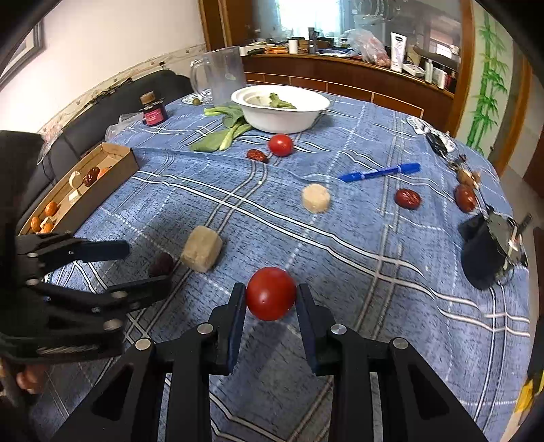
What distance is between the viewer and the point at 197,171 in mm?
251

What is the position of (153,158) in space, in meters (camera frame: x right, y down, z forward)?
(-0.194, -0.129, 0.297)

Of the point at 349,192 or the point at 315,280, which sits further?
the point at 349,192

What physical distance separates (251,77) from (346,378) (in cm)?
127.8

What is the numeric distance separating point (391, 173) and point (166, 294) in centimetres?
27.4

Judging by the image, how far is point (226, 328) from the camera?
80mm

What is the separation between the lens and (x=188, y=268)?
16.8cm

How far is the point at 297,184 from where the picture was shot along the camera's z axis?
217 millimetres

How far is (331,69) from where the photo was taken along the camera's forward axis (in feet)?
1.994

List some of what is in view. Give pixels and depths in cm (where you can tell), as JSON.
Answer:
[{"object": "white bowl", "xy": [278, 122], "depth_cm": 26.1}, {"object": "blue pen", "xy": [381, 172], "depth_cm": 21.8}, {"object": "clear jug", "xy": [224, 70]}, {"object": "red tomato", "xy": [270, 299], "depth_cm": 10.9}]

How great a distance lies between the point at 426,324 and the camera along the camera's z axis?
11.2cm

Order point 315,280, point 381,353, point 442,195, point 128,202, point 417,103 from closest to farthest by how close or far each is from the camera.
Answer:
1. point 381,353
2. point 315,280
3. point 442,195
4. point 128,202
5. point 417,103

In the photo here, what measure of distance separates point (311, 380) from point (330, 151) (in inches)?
10.07

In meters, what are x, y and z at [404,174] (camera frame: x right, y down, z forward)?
(0.176, -0.078, 0.222)

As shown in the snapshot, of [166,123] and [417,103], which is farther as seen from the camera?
[417,103]

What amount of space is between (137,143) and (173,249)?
0.331m

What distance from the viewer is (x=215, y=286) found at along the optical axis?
0.513ft

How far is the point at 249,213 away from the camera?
0.198 metres
